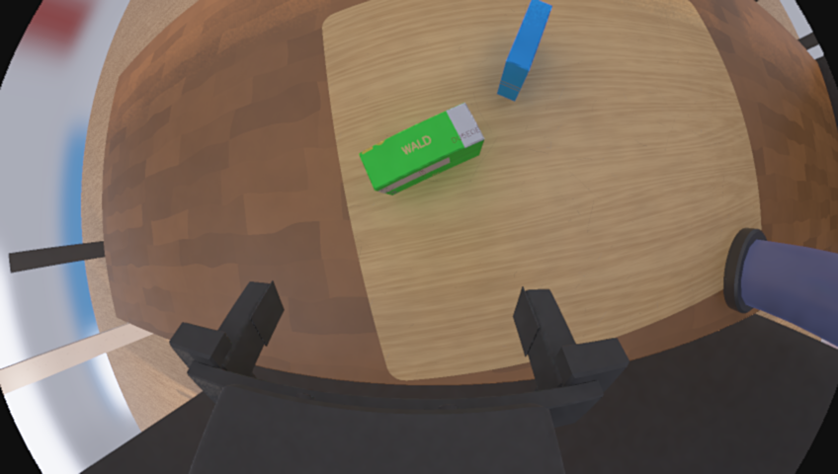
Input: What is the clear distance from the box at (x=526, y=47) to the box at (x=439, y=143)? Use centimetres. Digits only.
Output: 3.5
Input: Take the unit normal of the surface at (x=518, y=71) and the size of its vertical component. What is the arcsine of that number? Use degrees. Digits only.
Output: 1
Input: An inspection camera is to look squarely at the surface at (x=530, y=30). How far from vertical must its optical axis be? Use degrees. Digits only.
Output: 0
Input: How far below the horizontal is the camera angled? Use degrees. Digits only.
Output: 80
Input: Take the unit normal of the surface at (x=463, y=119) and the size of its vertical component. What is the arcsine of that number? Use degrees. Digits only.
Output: 90
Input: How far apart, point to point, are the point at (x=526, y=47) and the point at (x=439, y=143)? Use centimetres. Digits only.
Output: 8.1
